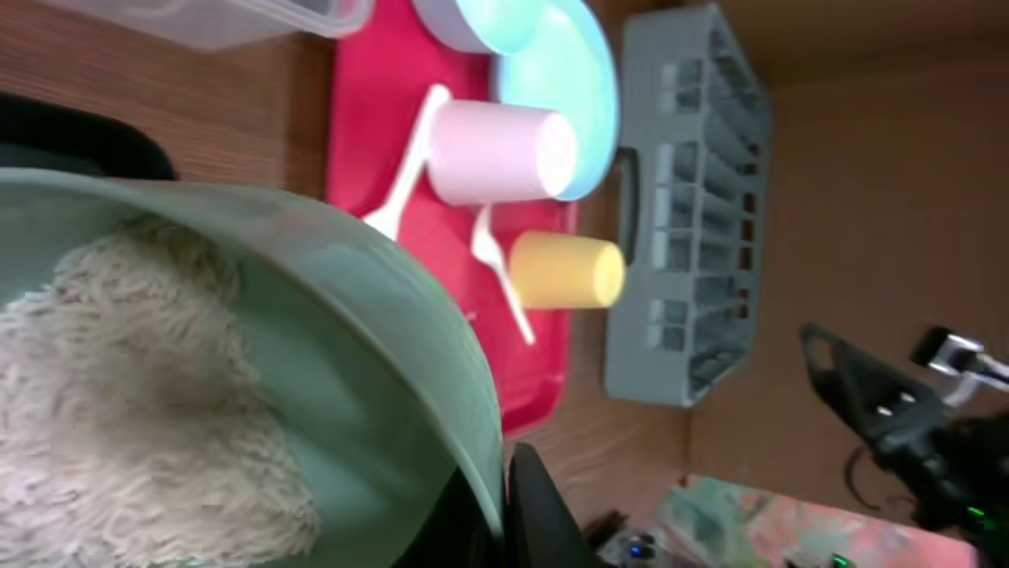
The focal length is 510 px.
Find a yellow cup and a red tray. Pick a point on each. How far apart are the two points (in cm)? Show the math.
Yellow cup: pixel (565, 269), depth ≈ 43.4 cm
Red tray: pixel (394, 60), depth ≈ 33.4 cm
Difference in the image plane ≈ 18.1 cm
Depth difference = 43.4 - 33.4 = 10.0 cm
Straight-line distance = √(difference in the image plane² + depth difference²) = √(18.1² + 10.0²) = 20.7 cm
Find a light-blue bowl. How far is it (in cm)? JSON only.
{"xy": [558, 78], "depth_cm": 49.0}
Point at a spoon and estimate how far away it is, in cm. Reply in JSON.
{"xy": [435, 100], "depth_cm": 35.2}
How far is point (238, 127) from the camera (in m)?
0.258
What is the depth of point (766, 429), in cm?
98.3
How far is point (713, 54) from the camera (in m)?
0.640
